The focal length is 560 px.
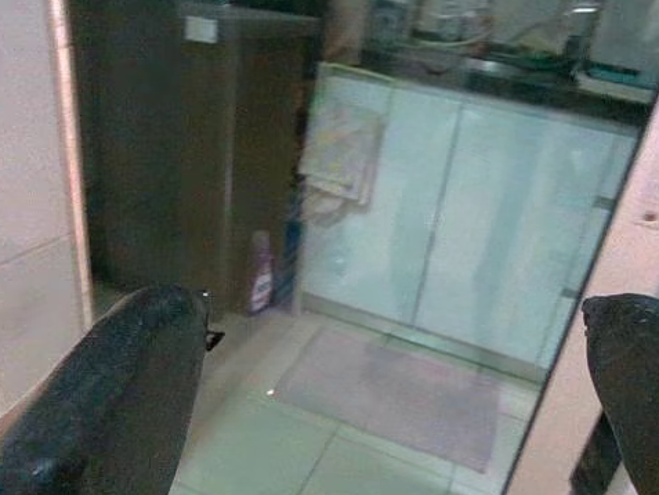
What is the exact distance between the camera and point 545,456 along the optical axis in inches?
22.67

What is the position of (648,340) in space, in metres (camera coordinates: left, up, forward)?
(-0.047, -0.014, 0.078)

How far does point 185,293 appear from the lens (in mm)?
92

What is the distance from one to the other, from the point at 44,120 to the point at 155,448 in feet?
2.081

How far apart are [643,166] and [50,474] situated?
48.3cm

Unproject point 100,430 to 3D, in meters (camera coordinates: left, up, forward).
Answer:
(0.025, -0.020, 0.063)

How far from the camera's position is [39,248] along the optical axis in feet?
2.160

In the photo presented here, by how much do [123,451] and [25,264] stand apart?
662 millimetres

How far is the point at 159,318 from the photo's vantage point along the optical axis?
0.267ft

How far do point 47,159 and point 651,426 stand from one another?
674 mm

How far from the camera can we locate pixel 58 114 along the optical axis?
633 millimetres

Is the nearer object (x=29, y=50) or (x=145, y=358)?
(x=145, y=358)

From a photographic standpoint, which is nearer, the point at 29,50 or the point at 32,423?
the point at 32,423

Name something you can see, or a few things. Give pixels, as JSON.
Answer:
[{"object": "tall dark appliance", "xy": [194, 134]}]

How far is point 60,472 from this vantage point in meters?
0.059

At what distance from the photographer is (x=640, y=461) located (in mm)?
82

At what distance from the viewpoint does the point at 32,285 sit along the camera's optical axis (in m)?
0.665

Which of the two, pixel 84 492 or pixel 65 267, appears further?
pixel 65 267
